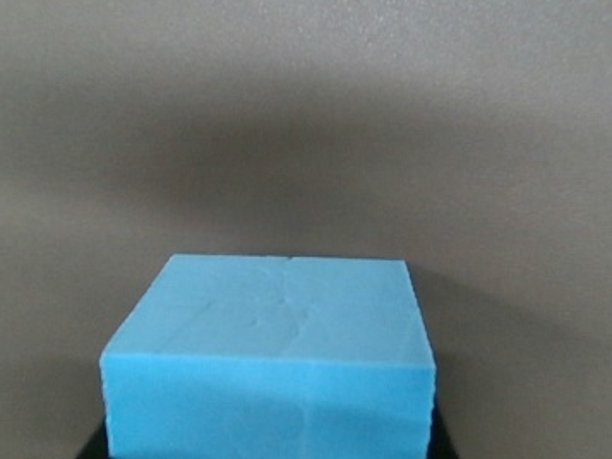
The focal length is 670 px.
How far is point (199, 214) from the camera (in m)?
0.17
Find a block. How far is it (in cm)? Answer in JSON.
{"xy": [270, 381], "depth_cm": 12.3}
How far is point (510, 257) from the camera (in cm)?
17.0
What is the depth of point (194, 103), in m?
0.16
